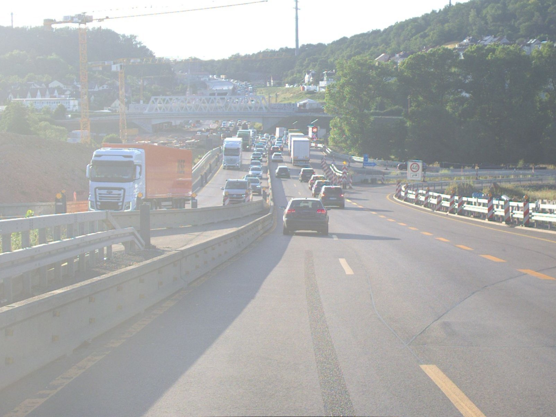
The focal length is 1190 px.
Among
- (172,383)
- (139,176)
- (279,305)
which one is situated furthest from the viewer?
(139,176)

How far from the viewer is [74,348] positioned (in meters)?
11.1

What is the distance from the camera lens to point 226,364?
1106 centimetres

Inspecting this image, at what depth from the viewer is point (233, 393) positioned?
31.4 feet

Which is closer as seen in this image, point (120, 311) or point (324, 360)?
point (324, 360)

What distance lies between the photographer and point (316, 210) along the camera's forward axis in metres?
44.1

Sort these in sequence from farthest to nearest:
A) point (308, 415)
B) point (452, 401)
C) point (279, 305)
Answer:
point (279, 305) > point (452, 401) > point (308, 415)

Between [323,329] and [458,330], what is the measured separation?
5.21 ft

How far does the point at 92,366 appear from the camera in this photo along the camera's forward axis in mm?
10853

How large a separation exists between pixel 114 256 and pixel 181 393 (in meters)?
17.4

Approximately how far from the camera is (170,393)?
9.43 m

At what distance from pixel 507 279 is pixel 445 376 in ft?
41.7

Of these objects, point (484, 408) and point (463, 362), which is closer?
point (484, 408)

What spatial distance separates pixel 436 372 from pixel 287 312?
17.0ft

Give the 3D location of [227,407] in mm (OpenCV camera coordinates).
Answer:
(-373, 1465, 8833)

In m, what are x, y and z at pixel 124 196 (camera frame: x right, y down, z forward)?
(-8.38, -0.67, 65.17)

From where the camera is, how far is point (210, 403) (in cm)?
897

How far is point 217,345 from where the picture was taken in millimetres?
12623

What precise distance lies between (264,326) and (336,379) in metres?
4.02

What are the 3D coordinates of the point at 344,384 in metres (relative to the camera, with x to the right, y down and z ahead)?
(0.56, 1.48, 10.06)

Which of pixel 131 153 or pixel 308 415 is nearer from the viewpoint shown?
pixel 308 415

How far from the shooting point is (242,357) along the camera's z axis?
11.7 metres

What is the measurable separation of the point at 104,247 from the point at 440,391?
13716 mm
